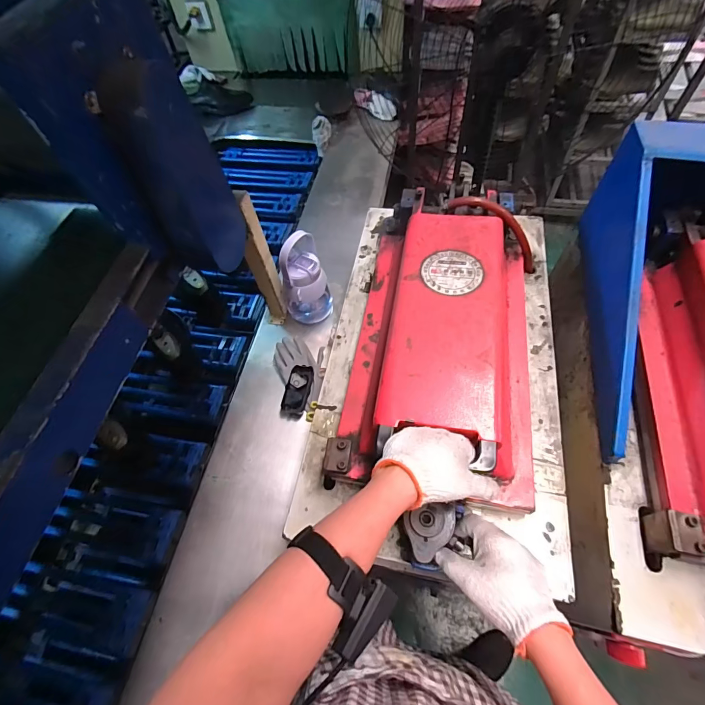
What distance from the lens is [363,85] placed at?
1.424 metres

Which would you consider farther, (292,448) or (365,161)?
(365,161)

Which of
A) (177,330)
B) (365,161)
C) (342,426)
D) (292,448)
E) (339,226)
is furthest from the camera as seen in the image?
(365,161)

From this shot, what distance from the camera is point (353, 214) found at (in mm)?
1123

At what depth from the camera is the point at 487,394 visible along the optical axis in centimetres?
49.0

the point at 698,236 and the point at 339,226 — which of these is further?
the point at 339,226

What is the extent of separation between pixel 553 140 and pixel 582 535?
2045 millimetres

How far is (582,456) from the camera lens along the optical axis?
24.60 inches

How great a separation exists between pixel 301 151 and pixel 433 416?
1286 mm

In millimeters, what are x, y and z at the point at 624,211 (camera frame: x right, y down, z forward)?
(448, -232, 619)

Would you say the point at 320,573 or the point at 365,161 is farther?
the point at 365,161

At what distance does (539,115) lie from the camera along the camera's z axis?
1781 millimetres

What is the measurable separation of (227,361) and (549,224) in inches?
74.23

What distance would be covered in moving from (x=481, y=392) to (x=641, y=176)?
1.465 ft

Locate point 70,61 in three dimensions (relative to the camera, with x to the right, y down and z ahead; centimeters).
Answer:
(-27.9, -28.8, 37.2)

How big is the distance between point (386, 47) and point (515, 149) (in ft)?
3.045

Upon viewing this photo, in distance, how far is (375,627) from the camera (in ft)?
1.153

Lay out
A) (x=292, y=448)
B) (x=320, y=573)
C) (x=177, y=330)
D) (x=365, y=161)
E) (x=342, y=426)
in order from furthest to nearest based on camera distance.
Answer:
(x=365, y=161), (x=177, y=330), (x=292, y=448), (x=342, y=426), (x=320, y=573)

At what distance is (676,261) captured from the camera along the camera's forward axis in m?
0.644

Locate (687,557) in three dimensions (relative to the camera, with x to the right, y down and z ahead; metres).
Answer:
(0.410, 0.252, 0.461)

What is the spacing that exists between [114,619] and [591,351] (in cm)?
97.0

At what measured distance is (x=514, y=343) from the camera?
63.2 cm

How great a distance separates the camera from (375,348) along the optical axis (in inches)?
25.58
